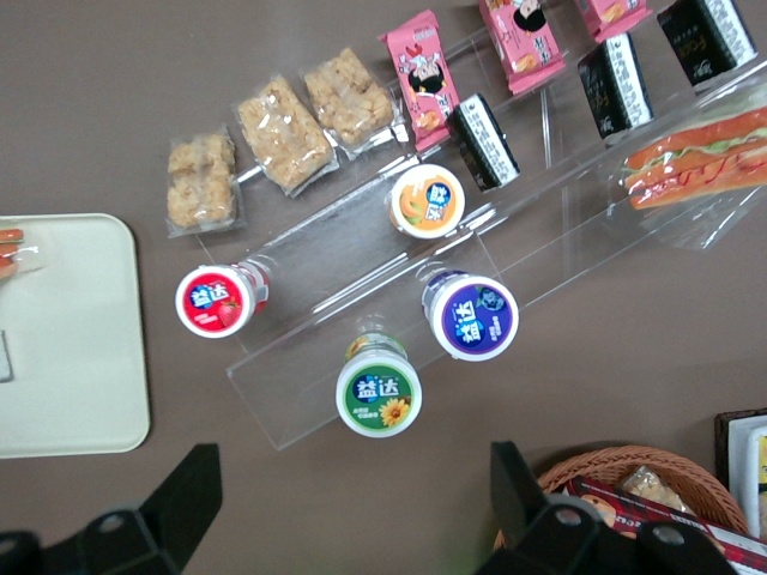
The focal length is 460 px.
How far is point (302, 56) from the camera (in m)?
0.491
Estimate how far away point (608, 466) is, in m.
0.488
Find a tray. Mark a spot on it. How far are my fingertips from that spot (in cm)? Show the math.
Where the fingertips would meet: at (359, 447), depth ≈ 15.5 cm
Tray: at (76, 400), depth ≈ 51.4 cm
Forward = object depth - fingertip depth = 51.4 - 15.5 = 35.9 cm
Right of the fingertips ≈ -34.2 cm
Down from the fingertips ≈ 7.3 cm
Distance = √(forward² + right² + down²) = √(35.9² + (-34.2)² + 7.3²) = 50.1 cm
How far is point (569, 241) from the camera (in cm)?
52.0
